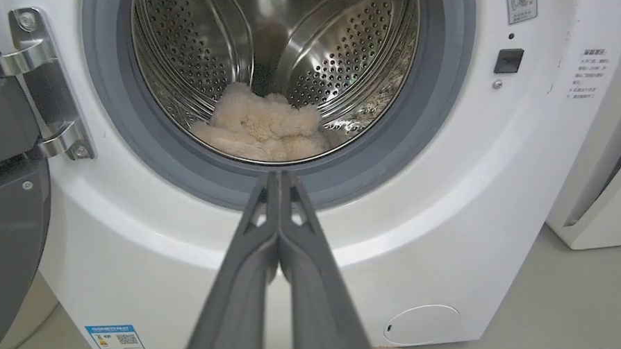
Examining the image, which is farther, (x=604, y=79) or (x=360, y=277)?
(x=360, y=277)

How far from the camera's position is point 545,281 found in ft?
2.35

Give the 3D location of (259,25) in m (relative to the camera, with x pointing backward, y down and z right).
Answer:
(-0.626, -0.280, -0.097)

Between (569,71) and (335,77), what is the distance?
0.44m

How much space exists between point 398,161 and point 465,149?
0.242 feet

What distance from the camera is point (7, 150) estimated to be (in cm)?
24.6

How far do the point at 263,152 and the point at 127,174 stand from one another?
0.590 feet

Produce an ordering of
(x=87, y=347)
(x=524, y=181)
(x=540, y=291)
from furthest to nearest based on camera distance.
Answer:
(x=540, y=291) > (x=87, y=347) > (x=524, y=181)

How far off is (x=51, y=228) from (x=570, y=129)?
549 mm

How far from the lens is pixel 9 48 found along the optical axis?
0.26 meters

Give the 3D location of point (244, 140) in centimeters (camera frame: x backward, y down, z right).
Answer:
(-46.5, -4.7, -9.2)

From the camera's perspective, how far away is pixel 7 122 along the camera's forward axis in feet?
0.79

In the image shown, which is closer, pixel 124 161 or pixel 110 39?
pixel 110 39

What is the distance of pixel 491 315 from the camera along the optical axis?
0.54 meters

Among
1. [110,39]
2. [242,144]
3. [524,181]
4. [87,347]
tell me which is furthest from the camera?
[87,347]

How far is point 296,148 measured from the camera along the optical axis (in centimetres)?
50.0

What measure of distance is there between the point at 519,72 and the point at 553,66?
2.7 cm

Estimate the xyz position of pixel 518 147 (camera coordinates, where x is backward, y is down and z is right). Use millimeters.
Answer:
(-355, -27, 208)

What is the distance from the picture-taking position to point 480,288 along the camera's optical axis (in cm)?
49.6

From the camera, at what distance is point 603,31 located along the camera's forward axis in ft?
0.96

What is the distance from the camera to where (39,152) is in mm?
276

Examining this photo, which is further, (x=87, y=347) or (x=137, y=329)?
(x=87, y=347)

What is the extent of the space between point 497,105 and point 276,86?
0.44 m
